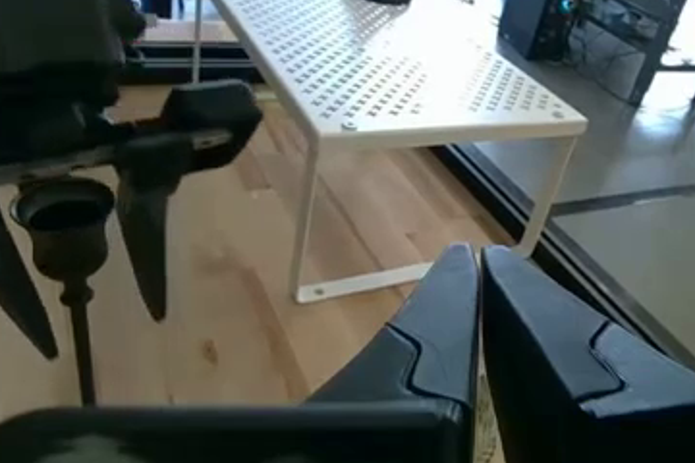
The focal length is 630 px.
[request] Does the claw lie to the left of the black stemmed holder at pixel (62, 207) here?
[reply] no
[request] Horizontally in the image, which side of the white perforated box at pixel (377, 68) is the gripper on?
[reply] right
[request] Moving the black stemmed holder at pixel (62, 207) so it sits at the white perforated box at pixel (377, 68): farther from the camera, or closer to the camera?
[reply] farther
[request] Which vertical direction in the frame gets the white perforated box at pixel (377, 68) over to the black stemmed holder at pixel (62, 207)?
[reply] down
